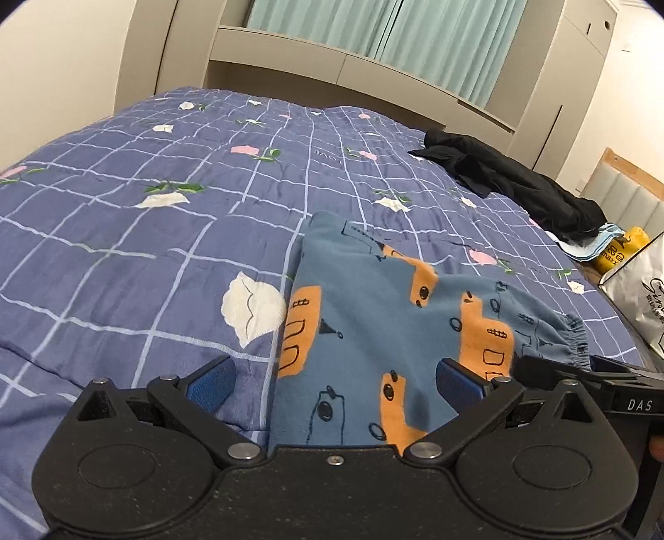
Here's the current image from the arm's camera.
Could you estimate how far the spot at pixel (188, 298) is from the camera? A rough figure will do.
7 inches
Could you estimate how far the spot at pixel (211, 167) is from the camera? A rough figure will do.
13 inches
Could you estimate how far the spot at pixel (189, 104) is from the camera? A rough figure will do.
24 inches
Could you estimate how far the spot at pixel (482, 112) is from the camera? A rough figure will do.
60 inches
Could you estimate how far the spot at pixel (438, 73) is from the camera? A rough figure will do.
67 inches
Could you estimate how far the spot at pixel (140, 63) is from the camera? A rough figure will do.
43 inches
